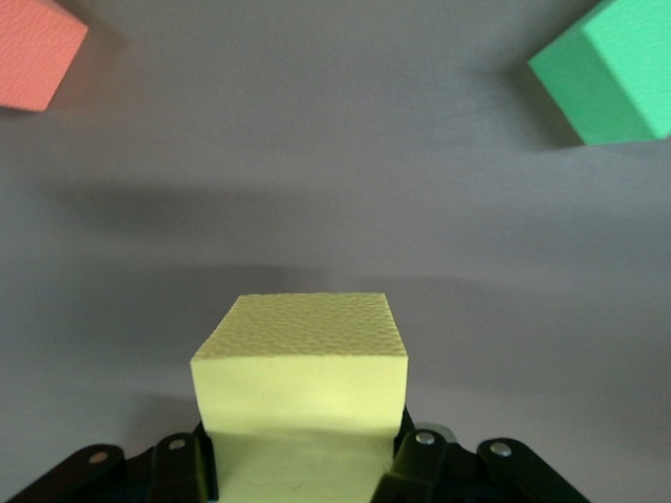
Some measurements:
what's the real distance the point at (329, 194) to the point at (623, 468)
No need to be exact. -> 27 centimetres
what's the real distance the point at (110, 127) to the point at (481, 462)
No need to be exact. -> 27 centimetres
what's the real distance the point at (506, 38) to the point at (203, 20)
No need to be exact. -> 17 centimetres
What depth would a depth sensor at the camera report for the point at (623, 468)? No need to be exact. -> 28 centimetres
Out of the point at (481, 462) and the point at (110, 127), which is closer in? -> the point at (481, 462)
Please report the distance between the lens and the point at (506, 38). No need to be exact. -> 22 centimetres
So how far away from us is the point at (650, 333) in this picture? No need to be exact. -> 25 centimetres
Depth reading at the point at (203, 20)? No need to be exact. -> 23 centimetres
